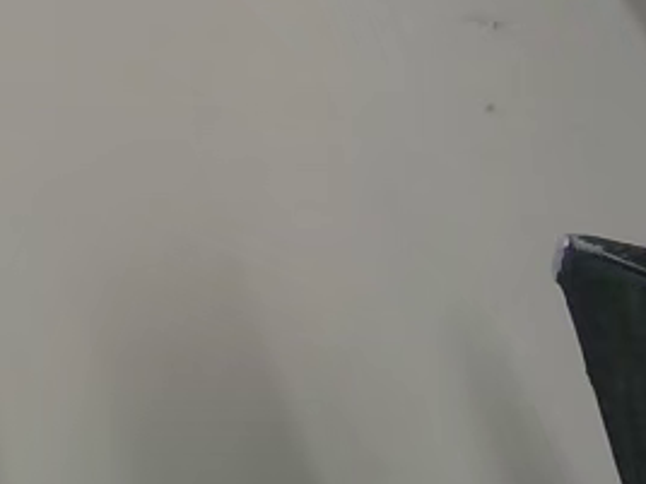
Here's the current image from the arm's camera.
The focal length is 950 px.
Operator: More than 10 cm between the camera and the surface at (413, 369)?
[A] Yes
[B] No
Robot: [A]
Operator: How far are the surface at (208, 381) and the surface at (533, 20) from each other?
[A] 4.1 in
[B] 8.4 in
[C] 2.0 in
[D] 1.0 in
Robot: [A]
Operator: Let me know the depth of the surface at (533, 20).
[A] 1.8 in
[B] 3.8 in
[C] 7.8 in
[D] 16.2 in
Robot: [C]
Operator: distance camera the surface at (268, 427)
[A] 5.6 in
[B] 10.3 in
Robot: [A]
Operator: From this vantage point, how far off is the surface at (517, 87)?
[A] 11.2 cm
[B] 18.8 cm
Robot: [B]
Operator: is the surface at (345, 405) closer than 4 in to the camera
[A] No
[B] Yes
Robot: [A]
